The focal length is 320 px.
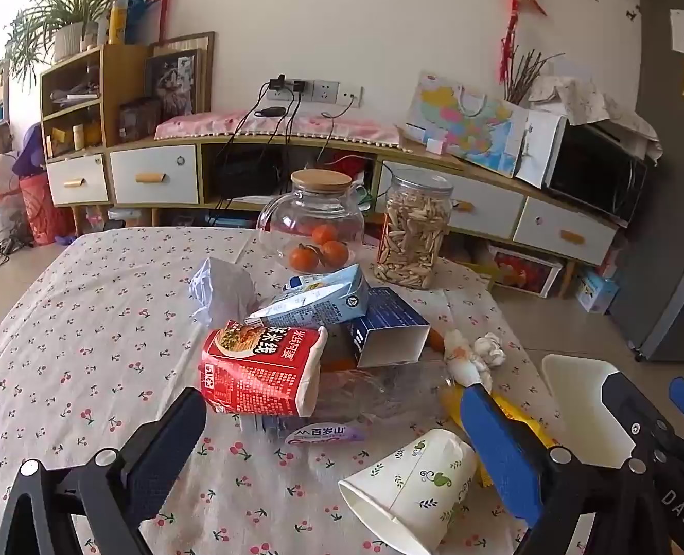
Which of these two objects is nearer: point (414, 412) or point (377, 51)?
point (414, 412)

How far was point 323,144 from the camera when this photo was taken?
2.784 feet

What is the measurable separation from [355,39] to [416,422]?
1.172 m

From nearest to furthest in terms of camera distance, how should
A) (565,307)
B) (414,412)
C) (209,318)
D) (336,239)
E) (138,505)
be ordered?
(138,505)
(414,412)
(209,318)
(336,239)
(565,307)

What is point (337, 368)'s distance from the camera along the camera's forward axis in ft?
0.879

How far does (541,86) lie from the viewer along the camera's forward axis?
0.793 m

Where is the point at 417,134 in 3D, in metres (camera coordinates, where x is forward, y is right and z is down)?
(1.011, 0.265, -0.505)

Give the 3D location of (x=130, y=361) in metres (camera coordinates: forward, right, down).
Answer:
(0.269, -0.220, 0.084)

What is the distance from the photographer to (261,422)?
21.5 centimetres

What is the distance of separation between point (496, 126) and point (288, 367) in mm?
1129

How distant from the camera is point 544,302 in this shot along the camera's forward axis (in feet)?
3.537

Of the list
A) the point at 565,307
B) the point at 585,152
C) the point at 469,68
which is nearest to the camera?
the point at 585,152

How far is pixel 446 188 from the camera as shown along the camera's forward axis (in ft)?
1.248

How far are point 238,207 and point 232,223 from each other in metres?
0.083

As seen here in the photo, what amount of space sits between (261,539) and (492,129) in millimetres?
1221

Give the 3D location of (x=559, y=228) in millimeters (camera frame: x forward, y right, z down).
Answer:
(923, 769, -189)

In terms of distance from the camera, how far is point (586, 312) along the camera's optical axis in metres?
1.064

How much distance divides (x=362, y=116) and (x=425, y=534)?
1177 millimetres

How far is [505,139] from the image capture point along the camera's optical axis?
3.112ft

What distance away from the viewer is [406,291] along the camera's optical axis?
0.438 meters

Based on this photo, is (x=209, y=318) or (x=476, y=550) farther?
(x=209, y=318)

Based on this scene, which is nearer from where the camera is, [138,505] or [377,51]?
[138,505]

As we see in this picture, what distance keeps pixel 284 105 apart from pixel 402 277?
0.899 metres
